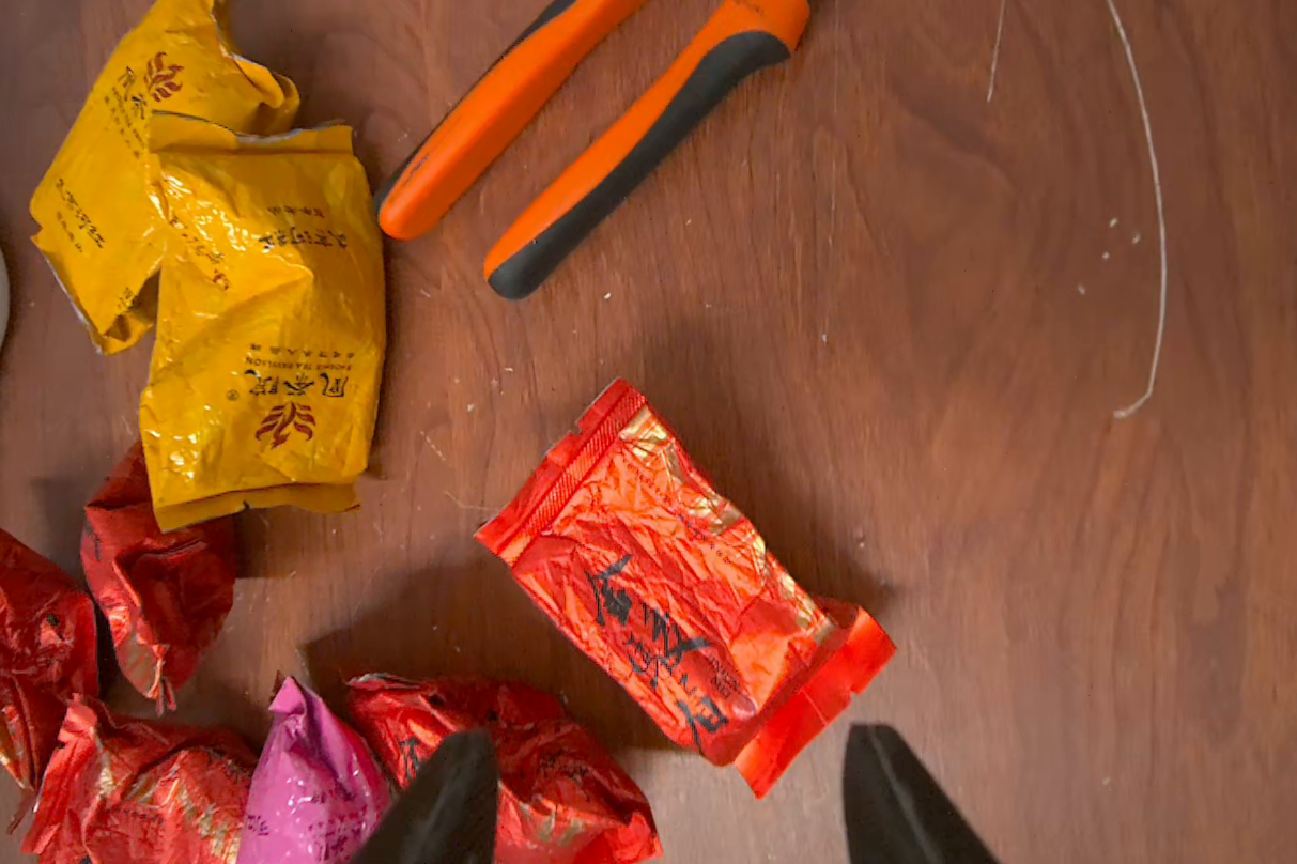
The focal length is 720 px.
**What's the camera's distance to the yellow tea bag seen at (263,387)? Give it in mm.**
192 millimetres.

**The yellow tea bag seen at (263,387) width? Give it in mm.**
Something like 62 millimetres.

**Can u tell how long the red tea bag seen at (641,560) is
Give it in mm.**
I'd guess 91 millimetres.

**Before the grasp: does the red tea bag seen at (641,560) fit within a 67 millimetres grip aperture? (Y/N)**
Y

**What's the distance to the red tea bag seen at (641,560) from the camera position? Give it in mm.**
Somewhere near 176 millimetres.

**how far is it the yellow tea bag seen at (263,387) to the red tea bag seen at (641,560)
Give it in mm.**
Estimated: 110 millimetres.

